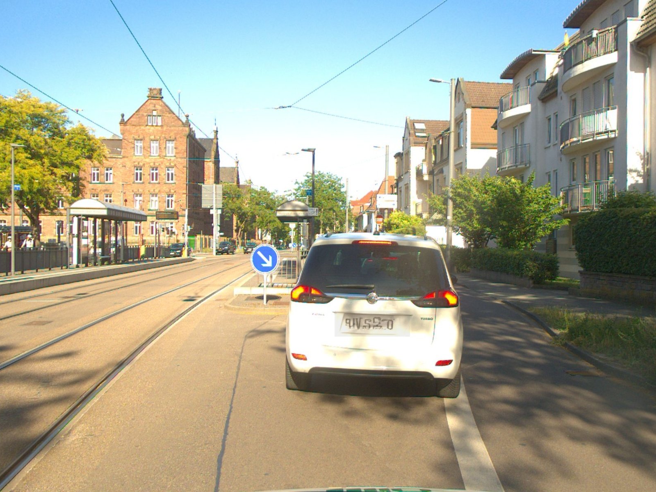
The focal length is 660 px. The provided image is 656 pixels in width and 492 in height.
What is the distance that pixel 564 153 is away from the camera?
3051cm

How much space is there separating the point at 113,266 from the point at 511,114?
73.8ft

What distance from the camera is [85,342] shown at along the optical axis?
10229mm

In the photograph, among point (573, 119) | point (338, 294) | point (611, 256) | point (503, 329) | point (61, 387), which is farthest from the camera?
point (573, 119)

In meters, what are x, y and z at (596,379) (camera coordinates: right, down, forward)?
(3.24, 1.54, 7.90)

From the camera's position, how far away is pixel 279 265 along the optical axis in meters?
17.9

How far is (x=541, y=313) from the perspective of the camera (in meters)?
14.6

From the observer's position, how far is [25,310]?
15052 millimetres

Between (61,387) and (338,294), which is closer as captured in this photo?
(338,294)

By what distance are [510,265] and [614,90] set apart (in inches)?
306

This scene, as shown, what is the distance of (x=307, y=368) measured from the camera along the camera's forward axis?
632cm

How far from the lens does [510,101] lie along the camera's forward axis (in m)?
36.7

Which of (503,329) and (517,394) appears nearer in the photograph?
(517,394)

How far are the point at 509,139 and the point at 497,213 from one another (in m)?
10.2

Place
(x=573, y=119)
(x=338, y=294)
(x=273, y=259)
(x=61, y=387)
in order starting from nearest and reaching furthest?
(x=338, y=294), (x=61, y=387), (x=273, y=259), (x=573, y=119)

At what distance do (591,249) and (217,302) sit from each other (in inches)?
405

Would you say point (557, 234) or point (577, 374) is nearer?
point (577, 374)

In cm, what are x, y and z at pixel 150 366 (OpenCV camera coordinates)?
(-221, 143, 830)

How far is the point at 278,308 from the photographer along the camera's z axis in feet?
47.7

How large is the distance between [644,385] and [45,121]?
59.1 meters

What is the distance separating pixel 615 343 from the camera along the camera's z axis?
9.86 metres

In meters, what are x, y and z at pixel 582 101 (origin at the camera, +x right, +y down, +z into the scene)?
(11.17, -6.02, 28.71)

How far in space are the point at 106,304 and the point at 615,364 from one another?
12108 millimetres
